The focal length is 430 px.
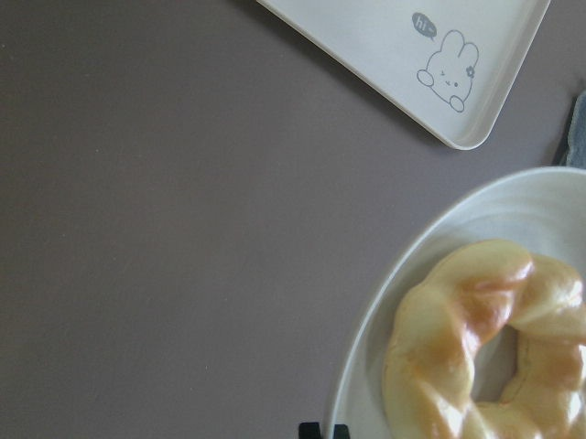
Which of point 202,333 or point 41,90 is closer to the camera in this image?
point 41,90

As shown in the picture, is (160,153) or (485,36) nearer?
(160,153)

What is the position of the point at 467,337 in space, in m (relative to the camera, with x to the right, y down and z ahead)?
(0.064, 0.043, 0.158)

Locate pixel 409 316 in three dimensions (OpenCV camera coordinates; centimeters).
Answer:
(4.5, 3.6, 16.3)

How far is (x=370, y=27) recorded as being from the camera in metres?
0.35

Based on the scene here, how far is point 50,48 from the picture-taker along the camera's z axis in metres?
0.27

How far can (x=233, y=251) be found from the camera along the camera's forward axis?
1.067 feet

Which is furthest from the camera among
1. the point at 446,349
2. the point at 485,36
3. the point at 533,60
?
the point at 533,60

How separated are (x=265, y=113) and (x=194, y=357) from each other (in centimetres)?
19.2

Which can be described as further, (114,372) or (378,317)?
(114,372)

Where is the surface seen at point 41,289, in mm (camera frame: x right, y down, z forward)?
(-165, 44, 279)

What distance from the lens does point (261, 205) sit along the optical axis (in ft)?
1.08

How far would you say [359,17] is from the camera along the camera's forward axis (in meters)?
0.35

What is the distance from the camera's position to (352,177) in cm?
35.8

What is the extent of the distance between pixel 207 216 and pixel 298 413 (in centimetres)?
18.5

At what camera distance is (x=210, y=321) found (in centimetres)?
32.3

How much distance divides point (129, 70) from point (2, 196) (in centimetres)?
11.4

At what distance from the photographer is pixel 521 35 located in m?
0.41

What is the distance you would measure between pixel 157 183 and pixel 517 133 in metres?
0.35

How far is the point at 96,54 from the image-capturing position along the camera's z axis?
0.916 ft

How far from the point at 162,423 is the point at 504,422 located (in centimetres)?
24.2

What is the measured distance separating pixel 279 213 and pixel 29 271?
176mm

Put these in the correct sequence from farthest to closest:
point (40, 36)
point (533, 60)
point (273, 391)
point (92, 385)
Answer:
point (533, 60), point (273, 391), point (92, 385), point (40, 36)
